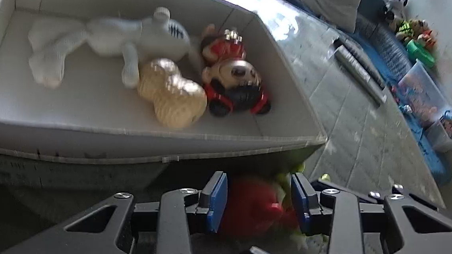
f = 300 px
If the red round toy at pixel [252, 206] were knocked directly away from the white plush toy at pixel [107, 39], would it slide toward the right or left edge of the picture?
right
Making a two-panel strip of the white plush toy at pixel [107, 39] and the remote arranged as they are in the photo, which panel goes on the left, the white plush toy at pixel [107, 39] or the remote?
the white plush toy
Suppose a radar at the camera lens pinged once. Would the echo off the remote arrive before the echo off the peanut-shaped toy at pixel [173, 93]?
no
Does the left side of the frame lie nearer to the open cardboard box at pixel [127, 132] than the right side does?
yes
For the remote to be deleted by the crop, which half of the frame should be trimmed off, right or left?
right
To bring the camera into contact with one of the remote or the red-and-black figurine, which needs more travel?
the remote
